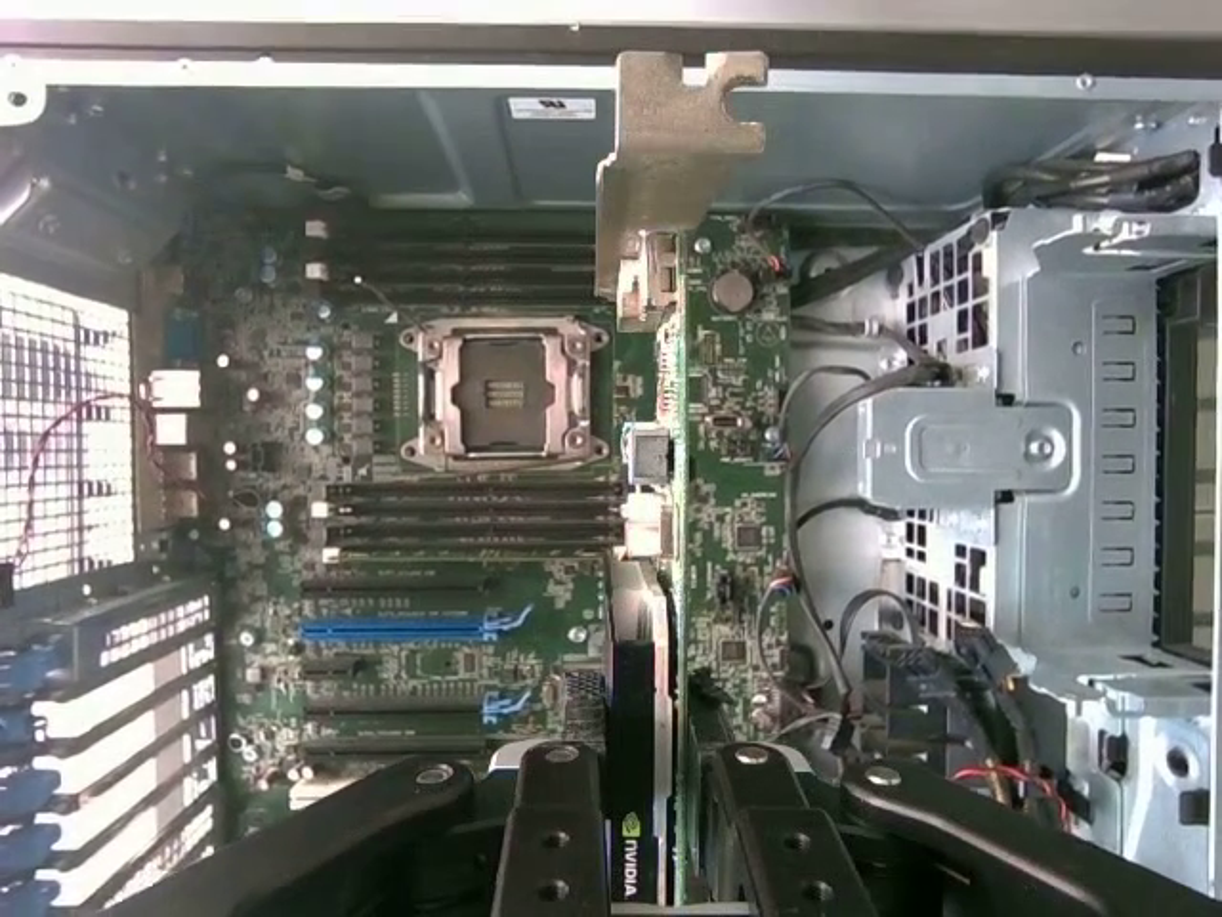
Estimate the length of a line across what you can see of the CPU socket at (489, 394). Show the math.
Physical span ≈ 8.3 cm
Endpoints: (419, 394), (589, 394)
Apparent span = 589 − 419 = 170 px
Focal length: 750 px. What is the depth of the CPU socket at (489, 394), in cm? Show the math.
Depth = focal length × physical span / apparent span = 750 × 8.3 / 170 = 36.6 cm
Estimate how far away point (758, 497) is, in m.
0.380
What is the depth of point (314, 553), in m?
0.374
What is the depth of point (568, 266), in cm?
37.1
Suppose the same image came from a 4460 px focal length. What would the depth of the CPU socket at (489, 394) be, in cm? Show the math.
Depth = focal length × physical span / apparent span = 4460 × 8.3 / 170 = 217.8 cm
